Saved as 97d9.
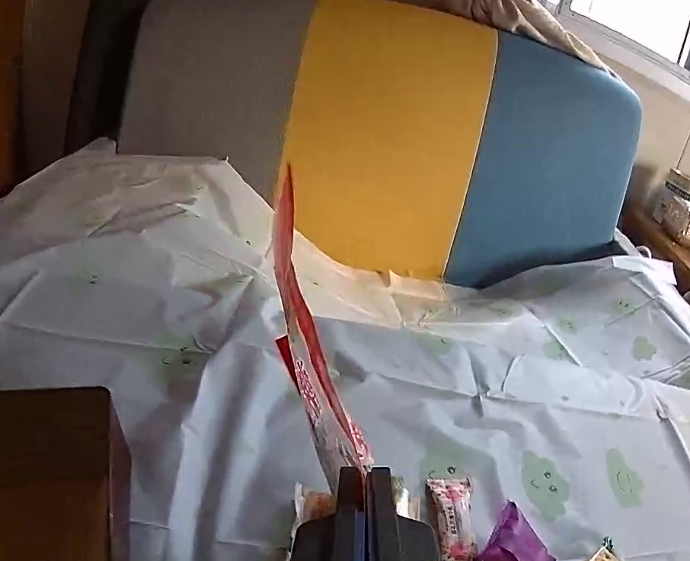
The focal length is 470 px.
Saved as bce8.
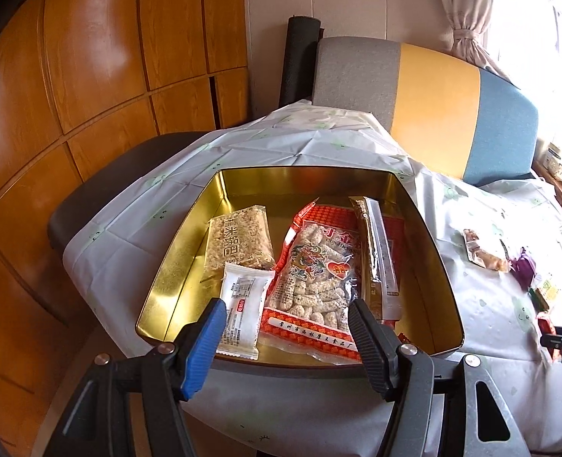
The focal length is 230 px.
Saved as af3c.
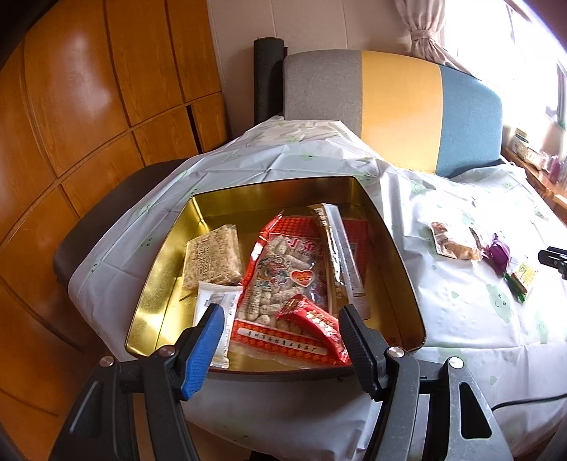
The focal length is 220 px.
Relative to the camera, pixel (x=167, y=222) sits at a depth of 39 centimetres.
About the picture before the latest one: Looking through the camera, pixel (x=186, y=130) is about 96 centimetres away.
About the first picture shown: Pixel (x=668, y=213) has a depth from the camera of 104 centimetres.
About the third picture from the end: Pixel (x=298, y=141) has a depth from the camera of 90 centimetres.
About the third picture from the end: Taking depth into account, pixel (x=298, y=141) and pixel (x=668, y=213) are 97 centimetres apart.
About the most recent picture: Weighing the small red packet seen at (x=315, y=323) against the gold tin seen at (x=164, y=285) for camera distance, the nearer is the small red packet.
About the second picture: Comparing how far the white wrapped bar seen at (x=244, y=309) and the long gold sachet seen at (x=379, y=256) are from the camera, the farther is the long gold sachet.
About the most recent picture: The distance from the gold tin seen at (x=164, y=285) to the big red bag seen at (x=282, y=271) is 15 centimetres.
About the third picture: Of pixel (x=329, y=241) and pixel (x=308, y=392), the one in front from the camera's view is pixel (x=308, y=392).
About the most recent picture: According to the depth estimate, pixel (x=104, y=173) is 62 centimetres from the camera.
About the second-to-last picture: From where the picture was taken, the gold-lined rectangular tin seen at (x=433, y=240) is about 21 centimetres away.
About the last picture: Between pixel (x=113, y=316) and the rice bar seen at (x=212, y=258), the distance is 19 centimetres.
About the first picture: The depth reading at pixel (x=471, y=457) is 35 centimetres.
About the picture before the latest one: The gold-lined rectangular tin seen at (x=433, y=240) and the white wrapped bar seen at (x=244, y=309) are 20 centimetres apart.
